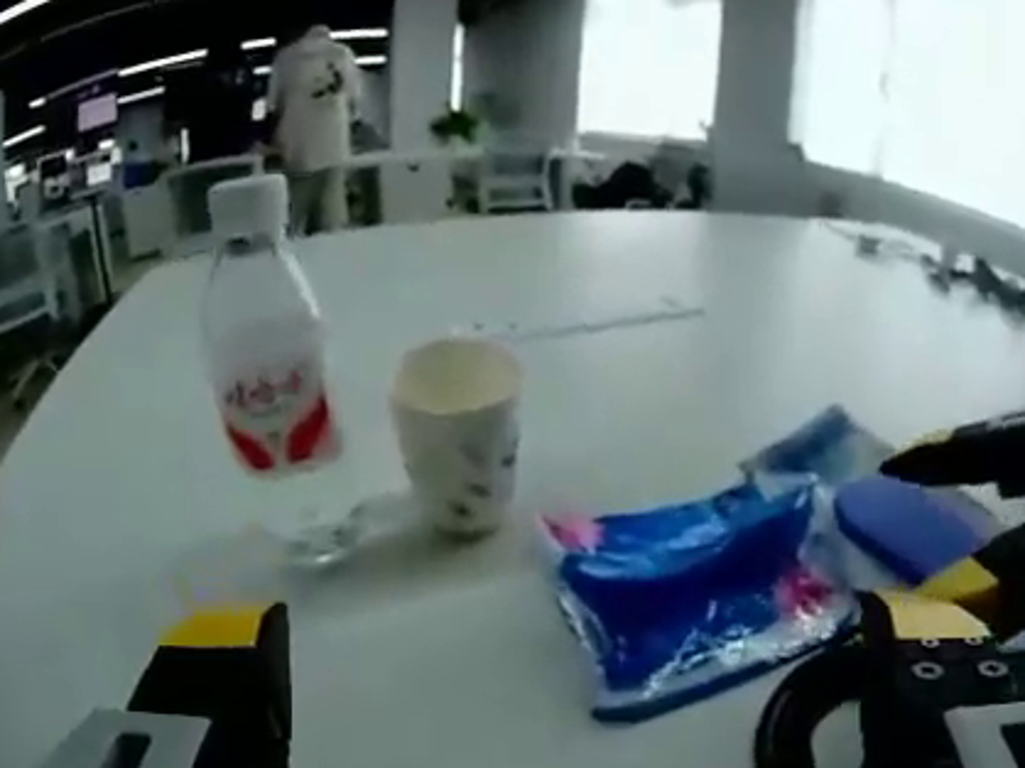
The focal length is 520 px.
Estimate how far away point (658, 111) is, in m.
3.318
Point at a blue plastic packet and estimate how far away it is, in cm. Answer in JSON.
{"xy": [690, 597], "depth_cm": 20.7}
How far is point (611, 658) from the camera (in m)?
0.183
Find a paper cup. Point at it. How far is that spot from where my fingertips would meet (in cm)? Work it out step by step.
Where the fingertips would meet: pixel (549, 588), depth ≈ 12.4 cm
Paper cup: pixel (454, 388), depth ≈ 25.2 cm
Forward = object depth - fingertip depth = 25.2 - 12.4 = 12.8 cm
Right of the fingertips ≈ -4.9 cm
Down from the fingertips ≈ -5.0 cm
Distance = √(forward² + right² + down²) = √(12.8² + (-4.9)² + (-5.0)²) = 14.6 cm
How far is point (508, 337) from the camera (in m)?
0.479
